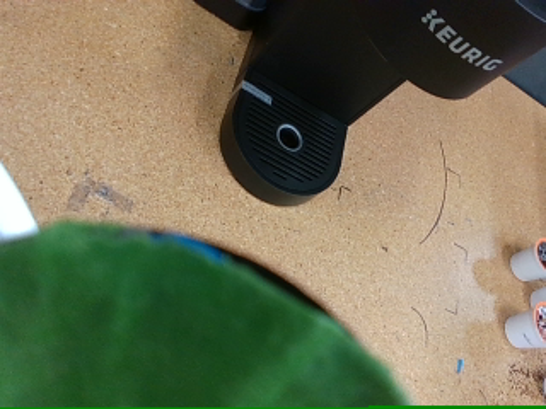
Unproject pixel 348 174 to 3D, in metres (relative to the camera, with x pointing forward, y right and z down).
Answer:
(0.534, 0.069, -0.030)

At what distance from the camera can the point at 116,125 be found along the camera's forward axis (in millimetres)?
420

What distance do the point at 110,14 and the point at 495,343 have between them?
1.636 feet

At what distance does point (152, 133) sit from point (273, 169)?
106 millimetres

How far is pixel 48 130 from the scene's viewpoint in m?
0.390

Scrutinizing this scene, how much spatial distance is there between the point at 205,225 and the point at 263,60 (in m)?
0.159

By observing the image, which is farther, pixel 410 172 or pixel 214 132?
pixel 410 172

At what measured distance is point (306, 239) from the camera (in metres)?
0.479

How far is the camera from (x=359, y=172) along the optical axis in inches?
21.41

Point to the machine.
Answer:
(427, 34)

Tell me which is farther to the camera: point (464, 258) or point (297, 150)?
point (464, 258)

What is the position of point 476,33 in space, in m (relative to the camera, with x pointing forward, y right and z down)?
(0.301, 0.112, -0.098)

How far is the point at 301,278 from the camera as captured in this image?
0.461 meters

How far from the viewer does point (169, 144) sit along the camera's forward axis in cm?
43.9

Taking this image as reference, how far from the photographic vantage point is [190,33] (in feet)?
1.605

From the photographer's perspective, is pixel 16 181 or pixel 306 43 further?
pixel 306 43

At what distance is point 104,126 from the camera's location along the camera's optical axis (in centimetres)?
41.4

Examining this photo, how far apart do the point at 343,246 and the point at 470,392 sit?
19.3 centimetres

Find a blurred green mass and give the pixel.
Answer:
(171, 324)
